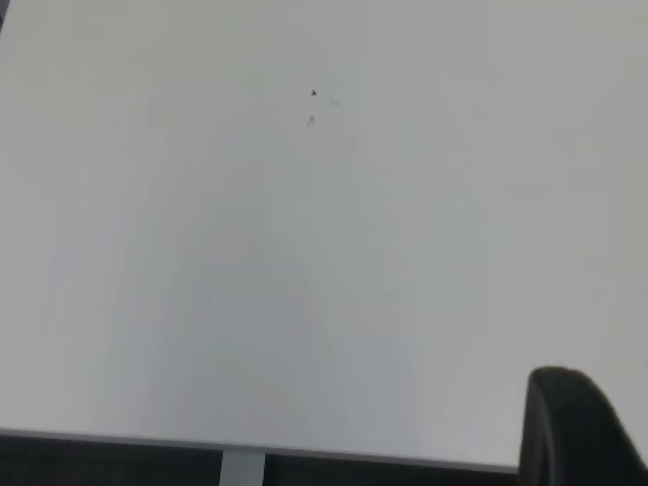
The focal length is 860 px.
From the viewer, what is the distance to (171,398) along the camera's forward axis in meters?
0.479

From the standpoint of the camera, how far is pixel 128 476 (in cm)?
124.6

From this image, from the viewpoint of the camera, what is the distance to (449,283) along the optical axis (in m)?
0.507

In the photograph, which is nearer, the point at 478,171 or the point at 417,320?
the point at 417,320

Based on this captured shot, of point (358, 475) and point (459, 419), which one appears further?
point (358, 475)

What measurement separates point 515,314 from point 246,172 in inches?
7.34

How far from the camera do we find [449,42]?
585 millimetres

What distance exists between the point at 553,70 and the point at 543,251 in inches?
5.32

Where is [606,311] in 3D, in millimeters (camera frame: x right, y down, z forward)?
(162, 40, 498)

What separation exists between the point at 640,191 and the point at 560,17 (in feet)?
0.462

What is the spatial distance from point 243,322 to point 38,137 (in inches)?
7.39

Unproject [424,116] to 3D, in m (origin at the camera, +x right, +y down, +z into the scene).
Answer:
(0.065, -0.082, 0.558)

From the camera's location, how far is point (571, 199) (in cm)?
53.1

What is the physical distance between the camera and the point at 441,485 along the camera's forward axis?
1.232 m

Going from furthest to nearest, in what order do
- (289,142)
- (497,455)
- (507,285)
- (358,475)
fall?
(358,475) → (289,142) → (507,285) → (497,455)

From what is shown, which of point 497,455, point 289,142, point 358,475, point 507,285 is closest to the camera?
point 497,455

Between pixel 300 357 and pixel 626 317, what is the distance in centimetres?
18.7

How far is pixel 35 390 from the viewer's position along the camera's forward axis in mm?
482

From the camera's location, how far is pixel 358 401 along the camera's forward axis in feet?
1.564

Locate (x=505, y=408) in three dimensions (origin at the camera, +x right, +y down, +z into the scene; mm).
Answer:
(99, 91, 474)

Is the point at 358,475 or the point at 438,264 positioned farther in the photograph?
the point at 358,475

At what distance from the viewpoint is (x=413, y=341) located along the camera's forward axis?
491 mm

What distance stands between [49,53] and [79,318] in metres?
0.198
